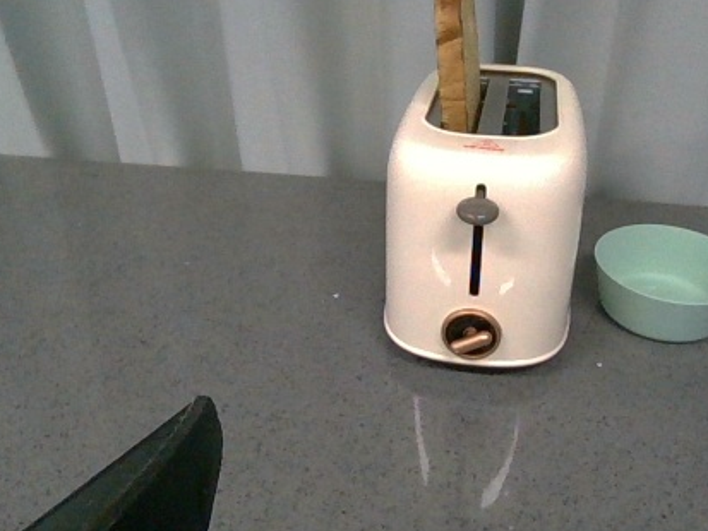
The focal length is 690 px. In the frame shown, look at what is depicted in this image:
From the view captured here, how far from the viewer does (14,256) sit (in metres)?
0.656

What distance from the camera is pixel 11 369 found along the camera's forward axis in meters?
0.509

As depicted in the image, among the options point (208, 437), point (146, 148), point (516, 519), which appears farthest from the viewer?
point (146, 148)

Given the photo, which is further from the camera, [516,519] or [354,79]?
[354,79]

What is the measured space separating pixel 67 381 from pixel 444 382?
0.858ft

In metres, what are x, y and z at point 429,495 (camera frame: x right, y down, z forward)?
(0.043, 0.132, 0.385)

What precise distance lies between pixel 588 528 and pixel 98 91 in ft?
2.249

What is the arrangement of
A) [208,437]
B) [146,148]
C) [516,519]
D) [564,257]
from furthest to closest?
1. [146,148]
2. [564,257]
3. [516,519]
4. [208,437]

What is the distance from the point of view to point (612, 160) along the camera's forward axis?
2.308 ft

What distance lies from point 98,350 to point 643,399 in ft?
1.287

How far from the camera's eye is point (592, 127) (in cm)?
69.0

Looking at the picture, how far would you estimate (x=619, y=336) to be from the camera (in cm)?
50.6

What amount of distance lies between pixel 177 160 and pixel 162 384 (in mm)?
401

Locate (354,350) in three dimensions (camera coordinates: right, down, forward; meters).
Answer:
(0.001, 0.063, 0.506)

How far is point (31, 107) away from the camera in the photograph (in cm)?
81.7

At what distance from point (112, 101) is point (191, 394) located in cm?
43.5

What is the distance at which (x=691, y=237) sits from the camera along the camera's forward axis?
55.1 cm

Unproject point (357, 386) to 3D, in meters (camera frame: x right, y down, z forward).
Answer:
(0.003, 0.083, 0.471)

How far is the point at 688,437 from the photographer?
0.412m

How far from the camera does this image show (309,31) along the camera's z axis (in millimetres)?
699

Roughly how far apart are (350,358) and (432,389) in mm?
68

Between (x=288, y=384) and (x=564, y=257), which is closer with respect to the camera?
(x=564, y=257)

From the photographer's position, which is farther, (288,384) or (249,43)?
(249,43)
